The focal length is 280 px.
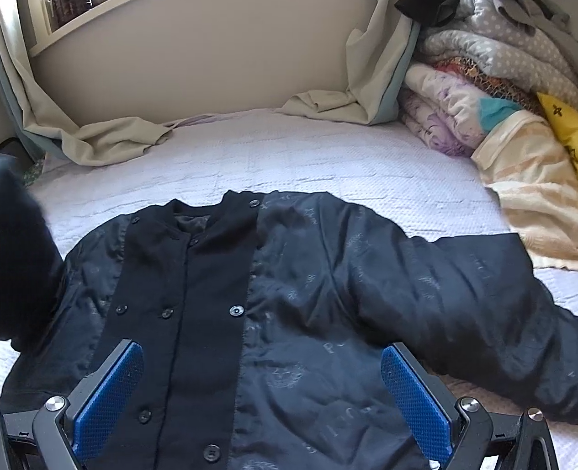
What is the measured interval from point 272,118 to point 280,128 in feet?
0.29

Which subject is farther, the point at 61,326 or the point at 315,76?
the point at 315,76

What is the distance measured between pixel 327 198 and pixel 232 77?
2.120 ft

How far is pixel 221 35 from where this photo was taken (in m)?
0.68

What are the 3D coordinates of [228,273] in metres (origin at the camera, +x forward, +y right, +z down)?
(0.323, -0.071, 0.045)

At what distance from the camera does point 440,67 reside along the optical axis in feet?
1.72

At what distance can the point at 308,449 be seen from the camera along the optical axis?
0.511 feet

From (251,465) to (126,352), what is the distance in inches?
5.50

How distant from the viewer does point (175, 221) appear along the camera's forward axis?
39.9 cm

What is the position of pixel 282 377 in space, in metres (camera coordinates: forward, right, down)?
(0.214, -0.003, 0.118)

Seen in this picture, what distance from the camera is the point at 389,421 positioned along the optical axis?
16.0 centimetres

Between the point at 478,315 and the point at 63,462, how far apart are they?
0.26 m

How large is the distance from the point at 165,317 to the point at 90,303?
114 mm

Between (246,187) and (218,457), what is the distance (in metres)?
0.42

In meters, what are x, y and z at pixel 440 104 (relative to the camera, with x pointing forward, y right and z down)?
(0.508, 0.338, -0.293)

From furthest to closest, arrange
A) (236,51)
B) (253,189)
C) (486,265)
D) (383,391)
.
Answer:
1. (236,51)
2. (253,189)
3. (486,265)
4. (383,391)

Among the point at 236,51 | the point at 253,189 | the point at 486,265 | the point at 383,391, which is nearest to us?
the point at 383,391

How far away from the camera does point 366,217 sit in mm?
340

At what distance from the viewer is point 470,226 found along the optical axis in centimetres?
36.1

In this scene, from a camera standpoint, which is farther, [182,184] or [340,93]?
[340,93]

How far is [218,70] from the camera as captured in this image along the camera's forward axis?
0.75 metres

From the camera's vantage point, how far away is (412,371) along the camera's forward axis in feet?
0.29

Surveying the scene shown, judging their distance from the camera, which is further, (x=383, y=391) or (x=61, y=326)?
(x=61, y=326)
